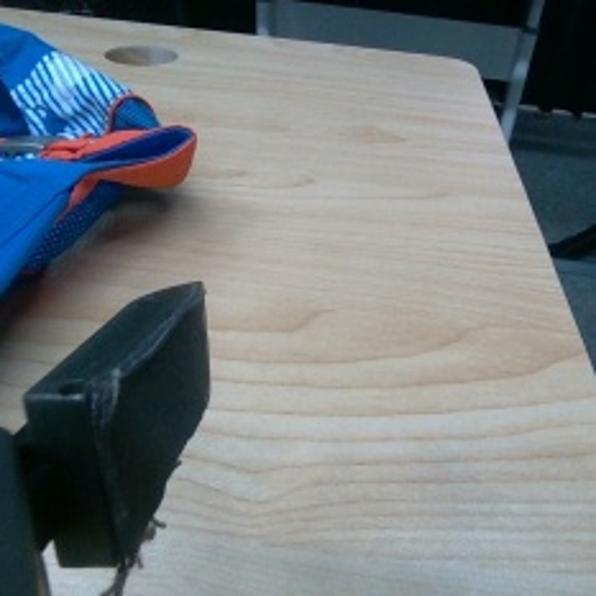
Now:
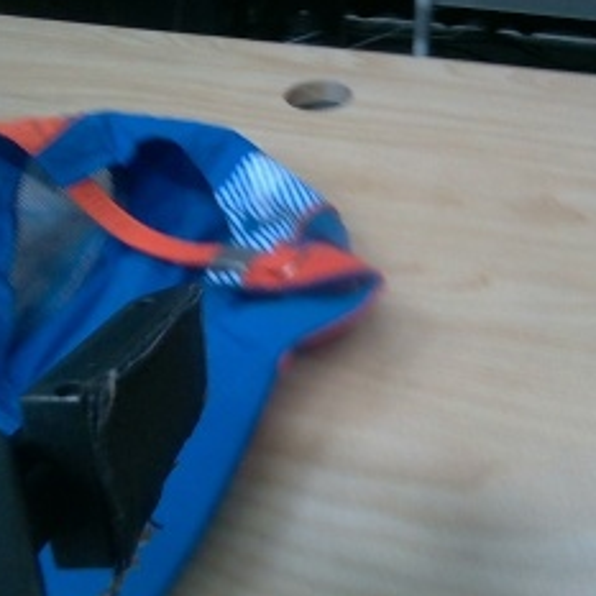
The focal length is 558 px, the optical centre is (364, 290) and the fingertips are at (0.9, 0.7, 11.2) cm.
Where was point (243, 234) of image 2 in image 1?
[41, 130]
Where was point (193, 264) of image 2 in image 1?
out of view
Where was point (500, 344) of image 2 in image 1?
[325, 223]
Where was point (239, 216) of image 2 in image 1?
[38, 112]
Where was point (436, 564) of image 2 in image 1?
[261, 392]
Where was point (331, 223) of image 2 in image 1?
[142, 113]
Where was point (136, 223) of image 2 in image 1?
out of view
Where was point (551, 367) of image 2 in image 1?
[377, 239]
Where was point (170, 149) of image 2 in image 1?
out of view
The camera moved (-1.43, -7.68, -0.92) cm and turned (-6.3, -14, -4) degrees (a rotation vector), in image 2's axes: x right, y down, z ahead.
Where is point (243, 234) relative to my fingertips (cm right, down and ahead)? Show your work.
In image 1: (41, 130)
Lens distortion: small
Corrected for the turn = (41, 130) rotated by (6.3, 14, 4) degrees = (208, 64)
Parallax in y = 64 − 234 = -170 px
Pixels from centre = 64 − 290 = -226 px
Depth = (focal length × move down − pixels from centre × move ahead) ÷ parallax = (558 × (-7.68) − (-226) × (-0.92)) ÷ (-170) = (-4285.44 − 207.92) ÷ (-170) = -4493.36 ÷ (-170) = 26.4 cm
Right of the camera = (x − centre x) × depth ÷ focal length = (243 − 364) × 26.4 ÷ 558 = -5.7 cm
Down from the camera = (y − centre y) × depth ÷ focal length = (234 − 290) × 26.4 ÷ 558 = -2.6 cm
Offset = (right, down, depth) − fingertips = (-5.7, -2.6, 26.4) − (0.9, 0.7, 11.2) = (-6.6, -3.3, 15.2) cm
Between the fingers? no
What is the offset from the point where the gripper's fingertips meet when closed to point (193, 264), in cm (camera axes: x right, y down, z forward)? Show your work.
In image 1: out of view, so can't triangulate
Estimated depth ≈ 24.9 cm
Right of the camera = (x − centre x) × depth ÷ focal length = (193 − 364) × 24.9 ÷ 558 = -7.6 cm
Down from the camera = (y − centre y) × depth ÷ focal length = (264 − 290) × 24.9 ÷ 558 = -1.2 cm
Offset = (right, down, depth) − fingertips = (-7.6, -1.2, 24.9) − (0.9, 0.7, 11.2) = (-8.5, -1.9, 13.7) cm
Between the fingers? no
